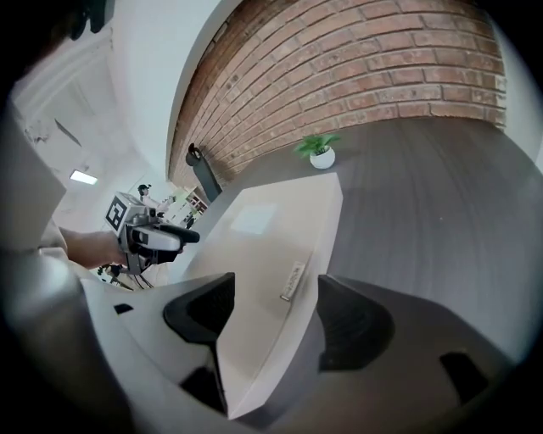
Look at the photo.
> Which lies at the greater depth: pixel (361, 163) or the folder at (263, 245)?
pixel (361, 163)
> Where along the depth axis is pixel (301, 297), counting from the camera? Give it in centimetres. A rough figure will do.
10 cm
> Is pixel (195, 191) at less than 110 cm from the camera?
no
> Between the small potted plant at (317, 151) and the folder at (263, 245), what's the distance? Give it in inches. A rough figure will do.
10 in
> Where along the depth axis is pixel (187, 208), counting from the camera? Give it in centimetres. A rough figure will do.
167 cm
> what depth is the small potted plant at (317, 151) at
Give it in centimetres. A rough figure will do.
27 cm
